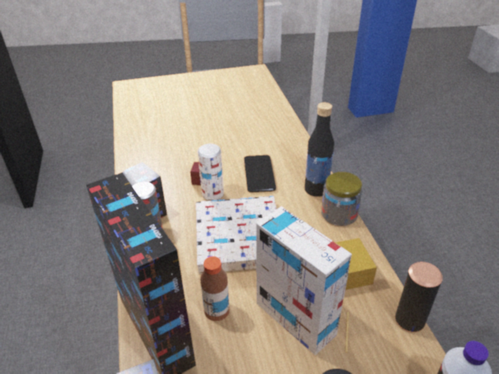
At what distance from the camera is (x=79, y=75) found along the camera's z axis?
11.493 ft

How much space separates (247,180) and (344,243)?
0.329 meters

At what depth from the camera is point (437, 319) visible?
1801mm

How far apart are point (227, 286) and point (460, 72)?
10.681ft

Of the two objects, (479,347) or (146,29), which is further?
(146,29)

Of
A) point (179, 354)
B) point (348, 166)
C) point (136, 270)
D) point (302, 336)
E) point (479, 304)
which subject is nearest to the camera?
point (136, 270)

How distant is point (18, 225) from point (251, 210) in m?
1.648

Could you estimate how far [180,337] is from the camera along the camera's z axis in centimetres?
71.5

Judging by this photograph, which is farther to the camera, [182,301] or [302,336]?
[302,336]

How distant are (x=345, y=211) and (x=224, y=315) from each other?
34.9 centimetres

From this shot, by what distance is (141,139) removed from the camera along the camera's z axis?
1.328m

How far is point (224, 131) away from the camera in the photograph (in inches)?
53.32

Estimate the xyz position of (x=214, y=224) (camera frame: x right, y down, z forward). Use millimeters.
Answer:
(-77, 81, 1011)

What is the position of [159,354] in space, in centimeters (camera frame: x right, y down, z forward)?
(-13.7, 25.6, 70.9)

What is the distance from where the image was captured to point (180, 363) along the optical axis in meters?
0.754

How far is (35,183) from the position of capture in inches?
96.55

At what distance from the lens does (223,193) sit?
1121 millimetres

